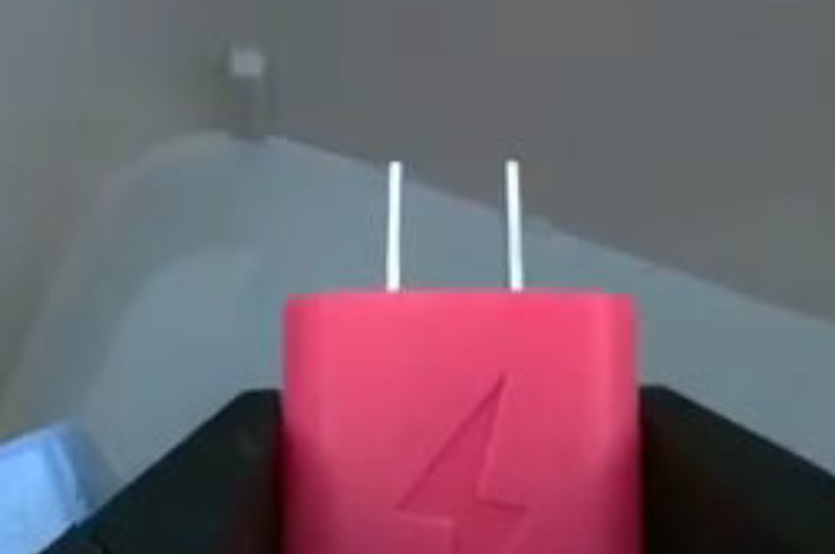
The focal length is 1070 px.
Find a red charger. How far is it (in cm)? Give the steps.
Pixel: (460, 509)
Edge pixels: (285, 456), (638, 456)
Apparent size = 638 - 285 = 353 px
Real size ≈ 3.1 cm
Distance from the camera = focal length * real size / apparent size = 1070 * 3.1 / 353 = 9.4 cm
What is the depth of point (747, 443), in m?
0.089
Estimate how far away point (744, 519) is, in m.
0.077
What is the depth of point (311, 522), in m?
0.092
